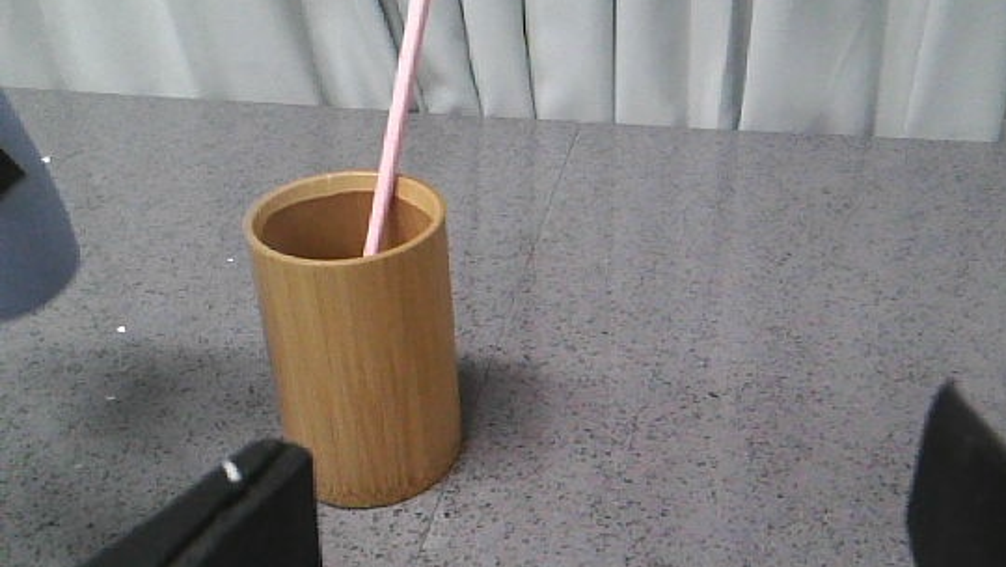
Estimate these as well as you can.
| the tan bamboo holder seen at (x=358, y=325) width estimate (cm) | 8 |
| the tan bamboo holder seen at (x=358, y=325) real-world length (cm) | 15 |
